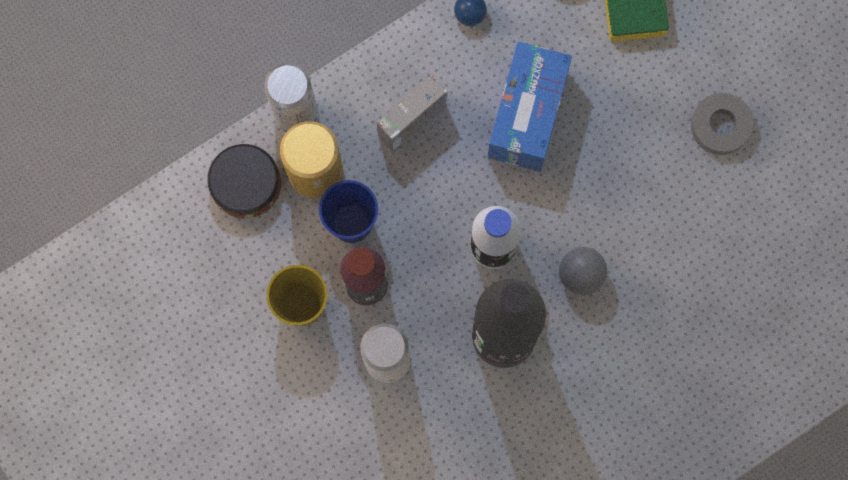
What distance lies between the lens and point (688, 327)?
2.098m

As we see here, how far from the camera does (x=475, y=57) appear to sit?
215.9 centimetres

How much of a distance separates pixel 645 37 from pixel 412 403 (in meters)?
0.524

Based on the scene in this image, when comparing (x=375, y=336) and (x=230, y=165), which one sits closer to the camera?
(x=375, y=336)

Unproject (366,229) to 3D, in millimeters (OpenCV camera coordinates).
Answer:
(-66, -12, 2036)

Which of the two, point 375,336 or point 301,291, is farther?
point 301,291

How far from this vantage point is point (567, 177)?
83.91 inches

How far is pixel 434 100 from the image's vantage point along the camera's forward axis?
6.824 ft

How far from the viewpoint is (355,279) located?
1.978 meters

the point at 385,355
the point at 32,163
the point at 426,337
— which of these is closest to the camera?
the point at 385,355

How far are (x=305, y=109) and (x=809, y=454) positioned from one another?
1297 millimetres

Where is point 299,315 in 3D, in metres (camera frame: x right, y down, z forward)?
(-0.147, 0.089, 2.099)

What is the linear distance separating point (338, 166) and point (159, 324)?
0.286m

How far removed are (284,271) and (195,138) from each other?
107.4 cm

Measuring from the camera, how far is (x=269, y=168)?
6.890ft

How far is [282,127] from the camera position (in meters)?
2.120

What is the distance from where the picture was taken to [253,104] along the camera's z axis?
3072mm
